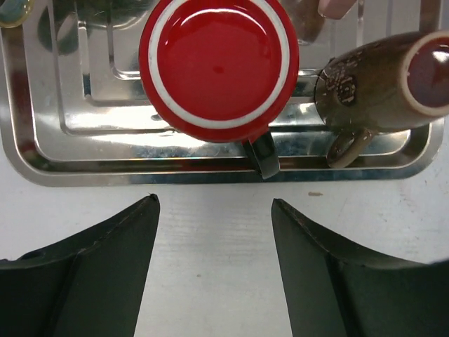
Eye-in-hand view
**For a person standing opposite the camera and facing it, which side of the red mug @ (219, 60) is the brown mug @ (387, 86) on from their point of view, right or left?**
left

**If the wrist camera rolled 180 degrees about its lens axis, on which side of the red mug @ (219, 60) would the brown mug @ (387, 86) appear, right or left?**
left

